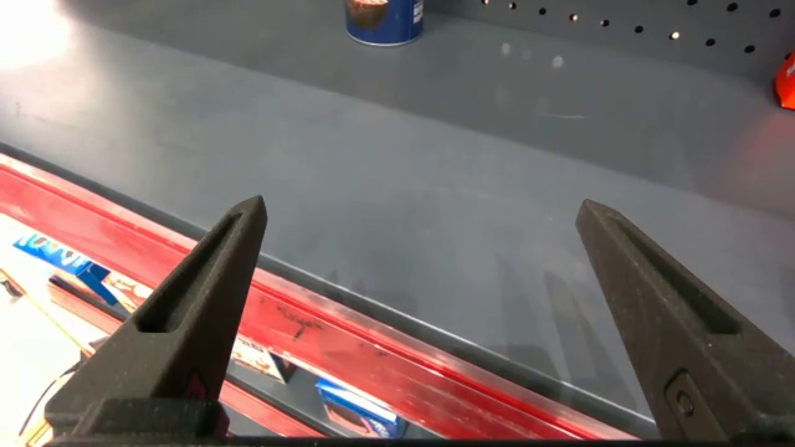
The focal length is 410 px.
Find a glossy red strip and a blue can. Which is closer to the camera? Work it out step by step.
Glossy red strip: pixel (487, 415), depth ≈ 19.4 cm
Blue can: pixel (381, 20), depth ≈ 39.6 cm
Depths: 19.4 < 39.6
Answer: glossy red strip
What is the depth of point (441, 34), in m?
0.419
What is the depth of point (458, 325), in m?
0.206
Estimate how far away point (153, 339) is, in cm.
7.5
